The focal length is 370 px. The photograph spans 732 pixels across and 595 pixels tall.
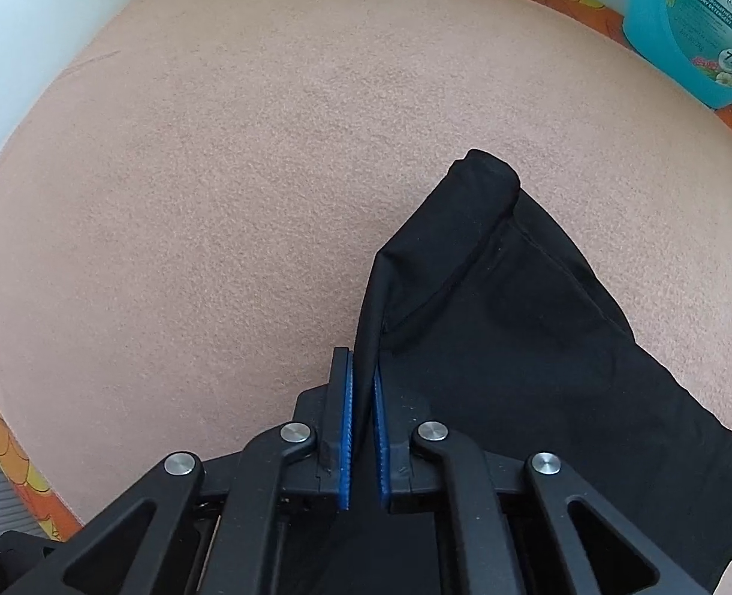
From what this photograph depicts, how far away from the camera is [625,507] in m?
0.135

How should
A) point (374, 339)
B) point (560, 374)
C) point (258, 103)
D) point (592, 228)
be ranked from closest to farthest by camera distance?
1. point (374, 339)
2. point (560, 374)
3. point (592, 228)
4. point (258, 103)

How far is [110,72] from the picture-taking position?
226 millimetres

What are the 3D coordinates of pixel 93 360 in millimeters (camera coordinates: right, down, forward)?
(-158, 41, 171)

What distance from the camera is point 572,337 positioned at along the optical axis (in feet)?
0.518

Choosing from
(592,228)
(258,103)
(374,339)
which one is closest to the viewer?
(374,339)

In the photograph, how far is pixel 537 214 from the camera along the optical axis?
0.549ft

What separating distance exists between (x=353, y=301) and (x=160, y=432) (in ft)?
0.403

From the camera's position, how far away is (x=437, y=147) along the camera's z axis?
0.189 m

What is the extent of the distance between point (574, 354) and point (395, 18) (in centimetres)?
25.5

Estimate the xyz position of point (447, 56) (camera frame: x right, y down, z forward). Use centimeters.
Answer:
(5.7, -16.0, 20.6)

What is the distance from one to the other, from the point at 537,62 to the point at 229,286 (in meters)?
0.252

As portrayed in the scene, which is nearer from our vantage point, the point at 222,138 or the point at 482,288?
the point at 482,288

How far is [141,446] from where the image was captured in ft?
0.527

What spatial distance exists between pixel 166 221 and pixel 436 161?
0.513 feet

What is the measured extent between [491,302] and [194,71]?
25.6cm

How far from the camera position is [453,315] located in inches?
6.40

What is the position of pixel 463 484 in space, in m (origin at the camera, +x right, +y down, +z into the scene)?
(0.018, 0.036, 0.062)

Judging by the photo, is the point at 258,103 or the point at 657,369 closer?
the point at 657,369

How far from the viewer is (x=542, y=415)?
0.151m

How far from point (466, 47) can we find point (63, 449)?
1.253ft

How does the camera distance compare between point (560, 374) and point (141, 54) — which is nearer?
point (560, 374)

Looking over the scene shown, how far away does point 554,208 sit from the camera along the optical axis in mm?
179
